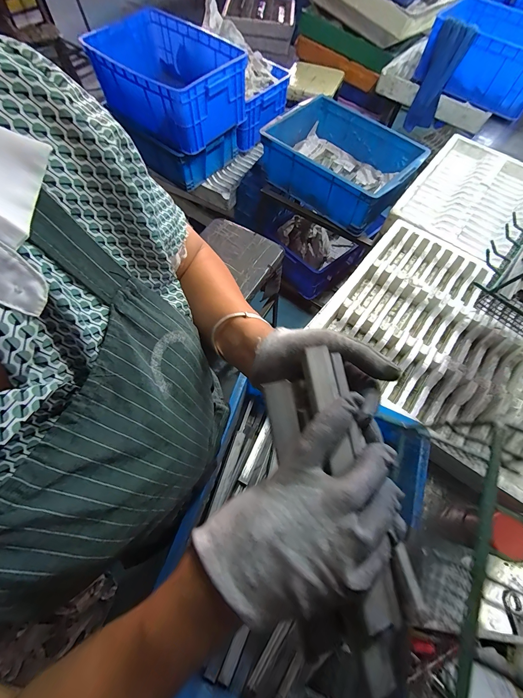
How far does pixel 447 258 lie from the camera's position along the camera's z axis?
841 mm

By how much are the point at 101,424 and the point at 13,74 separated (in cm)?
21.3

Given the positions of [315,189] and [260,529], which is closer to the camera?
[260,529]

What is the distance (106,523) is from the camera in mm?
215

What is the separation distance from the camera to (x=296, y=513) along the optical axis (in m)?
0.18

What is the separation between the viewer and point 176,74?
3.935ft

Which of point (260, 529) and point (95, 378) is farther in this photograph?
point (95, 378)

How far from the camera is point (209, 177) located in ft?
4.19

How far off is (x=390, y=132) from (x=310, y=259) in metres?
0.54

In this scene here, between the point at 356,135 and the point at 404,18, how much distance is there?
0.72 meters

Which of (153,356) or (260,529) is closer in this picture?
(260,529)

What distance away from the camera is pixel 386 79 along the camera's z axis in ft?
4.53

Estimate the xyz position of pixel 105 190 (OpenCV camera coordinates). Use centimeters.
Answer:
(-11.0, -11.2, 20.7)

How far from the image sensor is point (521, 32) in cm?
117.0

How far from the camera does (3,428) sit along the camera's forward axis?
0.16 meters

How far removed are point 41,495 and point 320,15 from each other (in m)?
2.28

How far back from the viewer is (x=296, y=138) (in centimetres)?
115.1

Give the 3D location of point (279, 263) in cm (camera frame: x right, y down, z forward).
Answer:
(6.1, -28.6, 99.0)

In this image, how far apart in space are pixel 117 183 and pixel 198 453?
0.891ft

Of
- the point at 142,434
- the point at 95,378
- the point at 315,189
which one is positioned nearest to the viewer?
the point at 95,378

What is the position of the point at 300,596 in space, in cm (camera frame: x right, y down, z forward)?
(2.3, 14.4, 17.2)

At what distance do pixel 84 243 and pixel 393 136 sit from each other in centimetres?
121.7

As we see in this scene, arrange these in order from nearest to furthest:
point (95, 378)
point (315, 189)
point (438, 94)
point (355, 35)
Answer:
1. point (95, 378)
2. point (315, 189)
3. point (438, 94)
4. point (355, 35)
